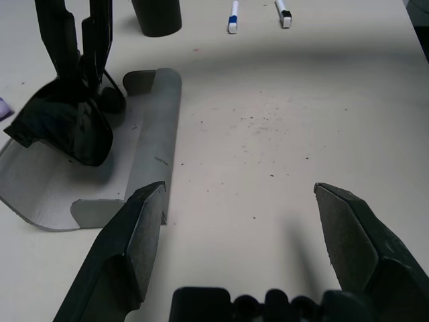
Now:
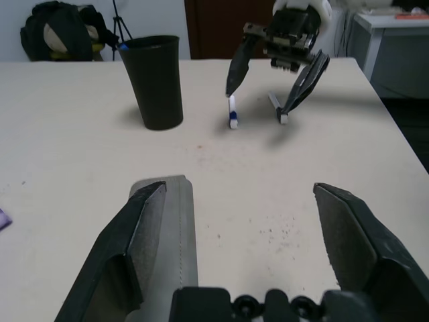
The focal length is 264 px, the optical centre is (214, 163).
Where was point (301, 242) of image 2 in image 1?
[282, 128]
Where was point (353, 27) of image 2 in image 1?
out of view
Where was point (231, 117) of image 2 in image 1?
[230, 21]
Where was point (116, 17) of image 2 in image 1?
out of view
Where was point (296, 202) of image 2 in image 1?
[285, 96]
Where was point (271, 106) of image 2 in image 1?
[277, 12]
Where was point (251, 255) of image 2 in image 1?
[232, 137]
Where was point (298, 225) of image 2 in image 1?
[283, 114]
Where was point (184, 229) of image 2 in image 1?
[167, 110]
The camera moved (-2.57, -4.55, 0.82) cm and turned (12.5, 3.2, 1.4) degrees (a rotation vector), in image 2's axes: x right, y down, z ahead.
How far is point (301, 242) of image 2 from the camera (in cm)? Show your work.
Same point in image 1: (282, 128)
Lens distortion: small
Corrected for the turn = (282, 128) rotated by (-12.5, -3.2, -1.4) degrees = (266, 184)
Shift in y = 184 - 242 = -58 px
Pixels from centre = 184 - 163 = 21 px
Depth = (focal length · move down - pixels from centre · move ahead) / shift = (264 · (-4.55) - 21 · 0.82) / (-58) = (-1201.2 - 17.22) / (-58) = -1218.42 / (-58) = 21.0 cm
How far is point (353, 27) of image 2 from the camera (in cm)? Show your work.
Same point in image 1: out of view, so can't triangulate
Depth by eye ≈ 183.1 cm
